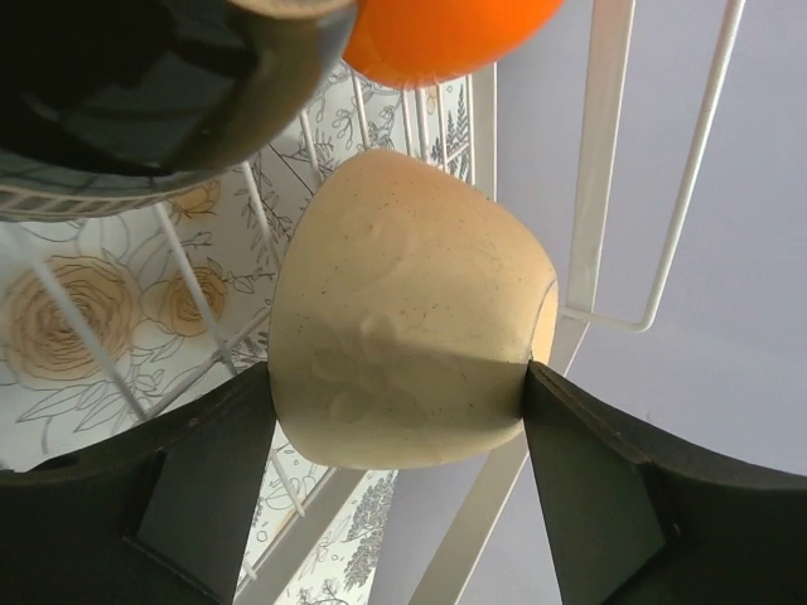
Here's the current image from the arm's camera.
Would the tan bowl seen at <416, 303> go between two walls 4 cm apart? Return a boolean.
False
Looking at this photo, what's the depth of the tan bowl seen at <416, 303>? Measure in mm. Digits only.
122
